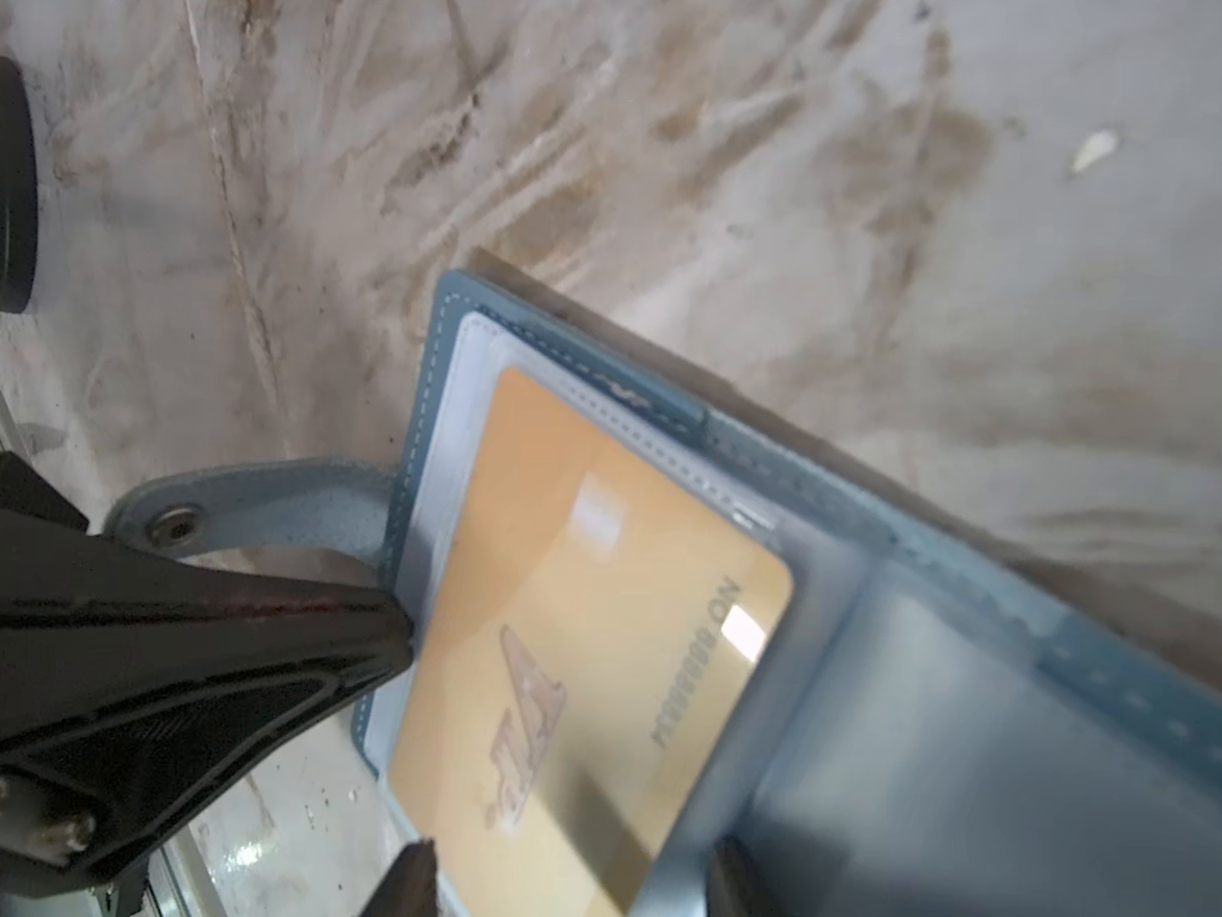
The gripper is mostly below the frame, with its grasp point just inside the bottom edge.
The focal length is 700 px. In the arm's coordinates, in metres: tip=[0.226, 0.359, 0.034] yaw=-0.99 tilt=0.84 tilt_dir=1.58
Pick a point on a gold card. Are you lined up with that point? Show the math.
Gold card: at (611, 605)
Spot straight below the gripper: (606, 861)
Offset right in the picture ≈ 0.001 m
Offset up in the picture ≈ 0.035 m
Picture right, in the arm's axes = (cos(yaw), sin(yaw)) = (cos(-0.99), sin(-0.99)) = (0.549, -0.836)
Picture up, in the arm's axes = (-sin(yaw), cos(yaw)) = (0.836, 0.549)
Move = offset right * picture right + offset up * picture up = 0.001 * (0.549, -0.836) + 0.035 * (0.836, 0.549) = (0.030, 0.018) m
New position = tip + move = (0.226, 0.359) + (0.030, 0.018) = (0.256, 0.377) m
Distance to move = sqrt(0.030^2 + 0.018^2) = 0.035 m
Lined up (within 0.02 m)? 0.035 >= 0.02, so no
